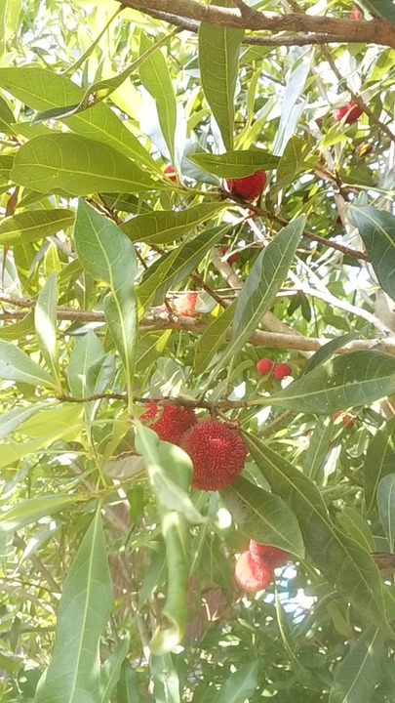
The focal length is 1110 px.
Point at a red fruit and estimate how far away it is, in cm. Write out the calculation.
Position in the image: (215, 453)
Opposite edges: (210, 419), (218, 487)
Size in the image = sqrt((218 - 210)^2 + (487 - 419)^2) = 68 px
Actual size ≈ 2.9 cm
Distance from the camera = focal length * actual size / size in the image = 1110 * 2.9 / 68 = 47.3 cm
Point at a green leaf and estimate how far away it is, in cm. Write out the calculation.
Position in the image: (117, 274)
Opposite edges: (82, 200), (131, 401)
Size in the image = sqrt((131 - 82)^2 + (401 - 200)^2) = 207 px
Actual size ≈ 8.0 cm
Distance from the camera = focal length * actual size / size in the image = 1110 * 8.0 / 207 = 42.9 cm
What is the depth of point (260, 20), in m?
0.391
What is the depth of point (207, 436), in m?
0.456
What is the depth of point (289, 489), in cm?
48.5
